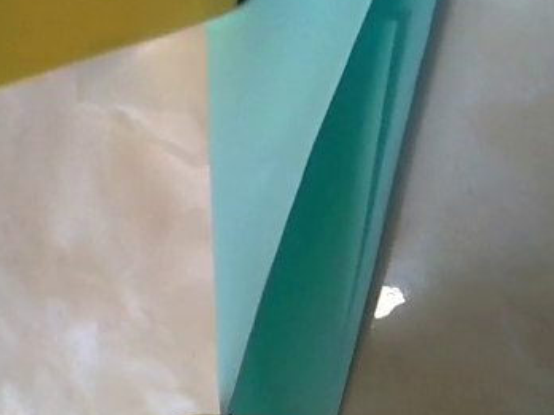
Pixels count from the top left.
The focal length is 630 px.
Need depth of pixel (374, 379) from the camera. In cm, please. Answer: 8.9 centimetres
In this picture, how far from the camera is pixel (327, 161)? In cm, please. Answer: 8.6 centimetres
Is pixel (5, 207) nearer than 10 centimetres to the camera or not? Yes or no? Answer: no
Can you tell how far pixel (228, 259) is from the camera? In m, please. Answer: 0.104 metres
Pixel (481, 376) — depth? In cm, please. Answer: 7.9 centimetres
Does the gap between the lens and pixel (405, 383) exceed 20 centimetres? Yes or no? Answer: no
